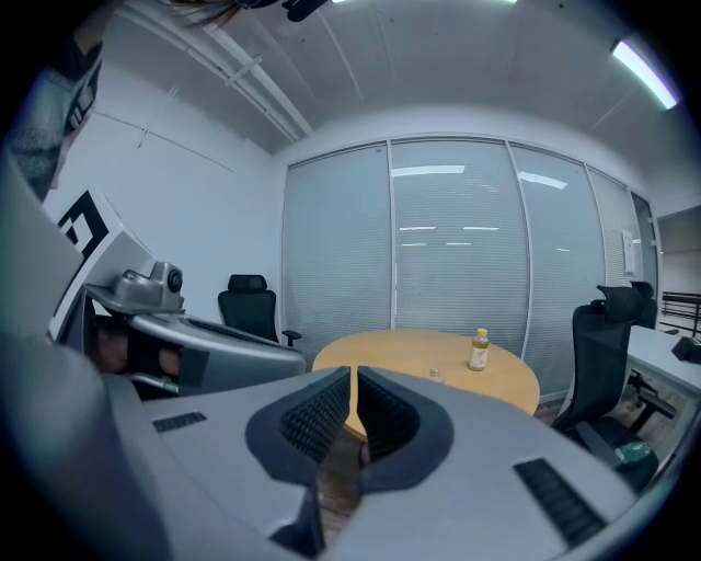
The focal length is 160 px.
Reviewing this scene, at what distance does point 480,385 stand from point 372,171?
62.18 inches

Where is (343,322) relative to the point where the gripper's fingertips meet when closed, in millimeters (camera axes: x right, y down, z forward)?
(-76, 259, 1270)

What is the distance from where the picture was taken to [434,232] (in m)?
1.132

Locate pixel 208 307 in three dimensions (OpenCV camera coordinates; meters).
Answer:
(-1.177, 0.175, 1.090)

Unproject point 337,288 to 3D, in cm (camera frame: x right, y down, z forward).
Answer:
(-12.8, 2.5, 137.8)

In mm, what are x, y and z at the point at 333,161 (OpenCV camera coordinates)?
(-187, -1180, 1349)

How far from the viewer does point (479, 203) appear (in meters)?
1.005

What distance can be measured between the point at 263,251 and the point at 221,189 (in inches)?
28.27

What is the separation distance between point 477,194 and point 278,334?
7.096 ft

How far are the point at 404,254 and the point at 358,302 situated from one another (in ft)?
1.718

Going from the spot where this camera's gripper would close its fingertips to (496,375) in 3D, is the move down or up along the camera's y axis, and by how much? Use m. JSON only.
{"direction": "down", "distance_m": 0.296}

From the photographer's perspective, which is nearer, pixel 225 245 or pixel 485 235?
pixel 485 235

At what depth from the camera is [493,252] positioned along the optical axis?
0.995 m

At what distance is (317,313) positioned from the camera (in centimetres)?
144.8

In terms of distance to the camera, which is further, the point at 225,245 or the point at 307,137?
the point at 307,137

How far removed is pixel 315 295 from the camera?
1443mm

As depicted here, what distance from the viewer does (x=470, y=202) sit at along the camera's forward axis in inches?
40.44

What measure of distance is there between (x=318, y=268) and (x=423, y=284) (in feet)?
2.877

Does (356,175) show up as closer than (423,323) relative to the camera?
No

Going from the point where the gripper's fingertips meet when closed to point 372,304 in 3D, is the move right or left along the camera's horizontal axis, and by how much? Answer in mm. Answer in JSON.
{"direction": "right", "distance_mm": 163}

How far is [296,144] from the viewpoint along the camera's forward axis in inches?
57.48

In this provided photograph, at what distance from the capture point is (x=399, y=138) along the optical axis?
1143 mm

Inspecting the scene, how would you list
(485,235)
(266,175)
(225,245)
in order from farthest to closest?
(266,175), (225,245), (485,235)

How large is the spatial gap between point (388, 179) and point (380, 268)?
2.486 ft

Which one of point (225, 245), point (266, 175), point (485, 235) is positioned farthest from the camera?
point (266, 175)

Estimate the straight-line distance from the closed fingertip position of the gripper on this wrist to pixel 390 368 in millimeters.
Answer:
614

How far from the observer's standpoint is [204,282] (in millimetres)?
1056
